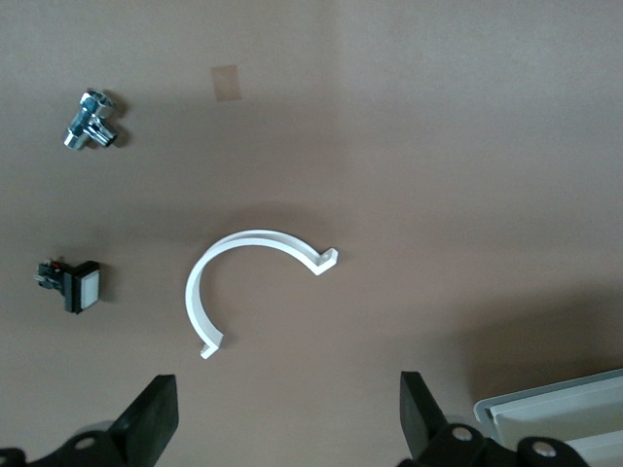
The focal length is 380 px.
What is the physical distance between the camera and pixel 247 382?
475 mm

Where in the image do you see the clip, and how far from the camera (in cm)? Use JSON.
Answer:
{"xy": [196, 289], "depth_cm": 41.4}

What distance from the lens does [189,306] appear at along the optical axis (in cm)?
41.1

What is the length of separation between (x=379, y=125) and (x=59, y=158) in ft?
1.026

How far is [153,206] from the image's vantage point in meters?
0.386

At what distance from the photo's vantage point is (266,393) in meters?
0.481

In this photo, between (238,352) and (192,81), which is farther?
(238,352)

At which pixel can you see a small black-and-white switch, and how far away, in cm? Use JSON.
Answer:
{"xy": [71, 288], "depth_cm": 39.4}

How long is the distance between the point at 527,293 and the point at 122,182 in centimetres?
44.3

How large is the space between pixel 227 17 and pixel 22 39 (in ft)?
0.599

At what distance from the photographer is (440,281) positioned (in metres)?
0.408

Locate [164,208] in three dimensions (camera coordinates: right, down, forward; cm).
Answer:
(-15.5, -3.0, 38.7)

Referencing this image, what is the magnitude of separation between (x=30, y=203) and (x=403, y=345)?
0.436 metres

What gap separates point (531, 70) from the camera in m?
0.324

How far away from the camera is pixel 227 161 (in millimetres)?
365

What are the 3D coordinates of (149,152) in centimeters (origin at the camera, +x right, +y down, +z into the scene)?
(-16.0, -8.3, 36.4)

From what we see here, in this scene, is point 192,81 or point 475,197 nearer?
point 192,81

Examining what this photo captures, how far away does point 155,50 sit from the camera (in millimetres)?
328

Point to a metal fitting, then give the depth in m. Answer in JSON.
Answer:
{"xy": [91, 122], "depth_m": 0.342}
